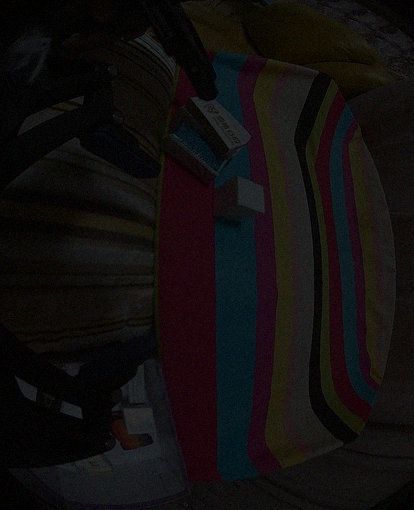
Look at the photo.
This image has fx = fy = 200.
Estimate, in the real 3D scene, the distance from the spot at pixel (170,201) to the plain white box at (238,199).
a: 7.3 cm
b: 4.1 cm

a

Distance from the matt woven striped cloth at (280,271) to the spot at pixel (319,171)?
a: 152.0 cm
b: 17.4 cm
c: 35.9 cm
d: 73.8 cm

c

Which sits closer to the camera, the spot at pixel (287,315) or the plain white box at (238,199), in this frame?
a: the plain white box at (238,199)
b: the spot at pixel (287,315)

a

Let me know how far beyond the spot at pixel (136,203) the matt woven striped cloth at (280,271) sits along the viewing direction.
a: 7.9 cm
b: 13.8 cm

b

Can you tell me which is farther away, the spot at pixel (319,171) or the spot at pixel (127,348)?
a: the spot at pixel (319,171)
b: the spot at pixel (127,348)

a

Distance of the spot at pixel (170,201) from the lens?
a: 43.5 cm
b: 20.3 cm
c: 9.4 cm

b

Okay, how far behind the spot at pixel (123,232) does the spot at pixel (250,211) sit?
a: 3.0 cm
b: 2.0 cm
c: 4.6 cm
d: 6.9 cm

d

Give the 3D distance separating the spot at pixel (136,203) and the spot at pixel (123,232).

3.1 cm.

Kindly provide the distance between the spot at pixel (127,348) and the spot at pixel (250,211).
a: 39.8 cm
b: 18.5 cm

b

